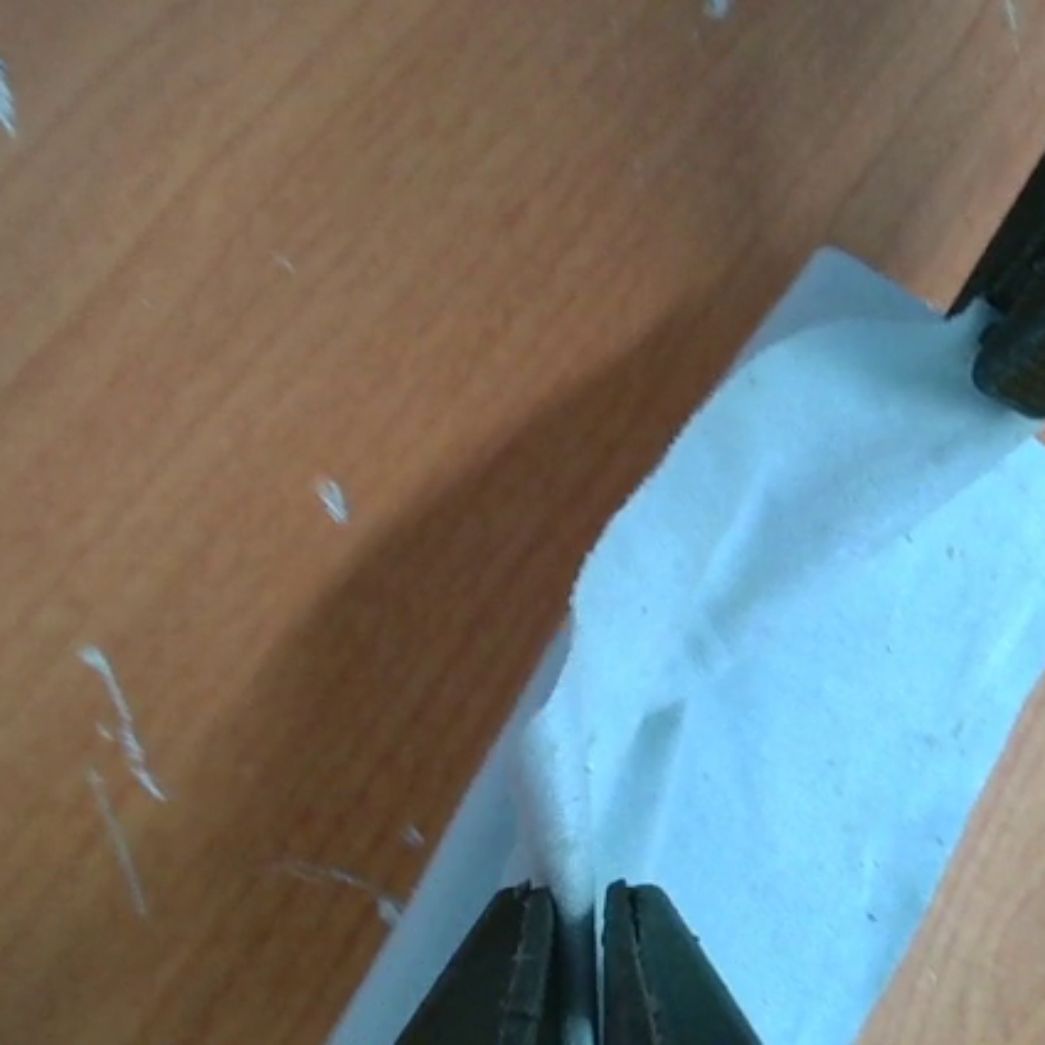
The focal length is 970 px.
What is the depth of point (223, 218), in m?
0.130
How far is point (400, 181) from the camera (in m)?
0.137
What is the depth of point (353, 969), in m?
0.120
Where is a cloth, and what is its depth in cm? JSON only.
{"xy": [762, 720], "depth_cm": 13.6}
